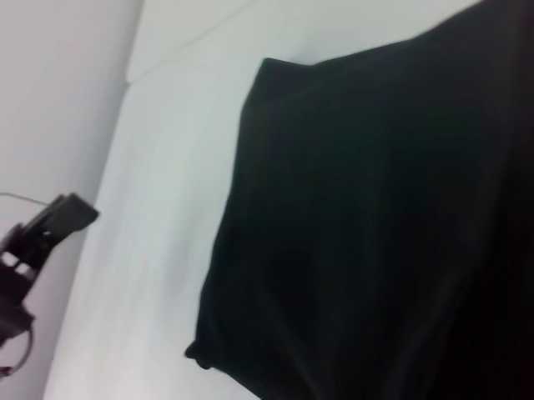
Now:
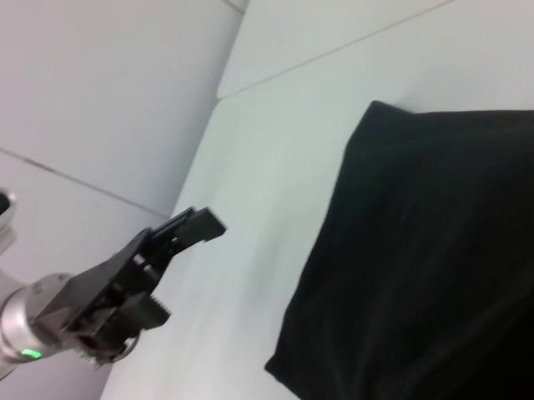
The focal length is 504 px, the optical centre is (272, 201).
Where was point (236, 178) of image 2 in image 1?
[148, 163]
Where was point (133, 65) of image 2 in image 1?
[26, 57]
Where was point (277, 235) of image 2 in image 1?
[188, 214]
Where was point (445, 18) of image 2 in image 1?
out of view
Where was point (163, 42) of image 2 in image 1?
[58, 29]
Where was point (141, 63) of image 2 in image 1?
[36, 54]
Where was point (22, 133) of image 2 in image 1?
out of view
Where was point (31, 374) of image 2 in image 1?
out of view
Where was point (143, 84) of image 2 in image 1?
[41, 76]
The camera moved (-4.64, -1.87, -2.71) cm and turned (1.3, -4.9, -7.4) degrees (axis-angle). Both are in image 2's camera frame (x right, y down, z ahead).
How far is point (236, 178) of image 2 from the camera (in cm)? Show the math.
Match in image 1: (148, 163)
Lens distortion: small
With the camera's turn undone = (148, 163) rotated by (-1.3, 4.9, 7.4) degrees = (198, 162)
Parallax in x = 198 - 236 = -38 px
Pixels from centre = 198 - 272 = -74 px
Depth = (focal length * move right - pixels from centre * move ahead) / parallax = (504 * (-4.64) - (-74) * (-2.71)) / (-38) = (-2338.56 - 200.54) / (-38) = -2539.1 / (-38) = 66.8 cm
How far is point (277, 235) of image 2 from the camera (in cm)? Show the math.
Match in image 1: (188, 214)
Lens distortion: small
With the camera's turn undone = (188, 214) rotated by (-1.3, 4.9, 7.4) degrees = (230, 217)
Parallax in x = 230 - 277 = -47 px
Pixels from centre = 230 - 272 = -42 px
Depth = (focal length * move right - pixels from centre * move ahead) / parallax = (504 * (-4.64) - (-42) * (-2.71)) / (-47) = (-2338.56 - 113.82) / (-47) = -2452.38 / (-47) = 52.2 cm
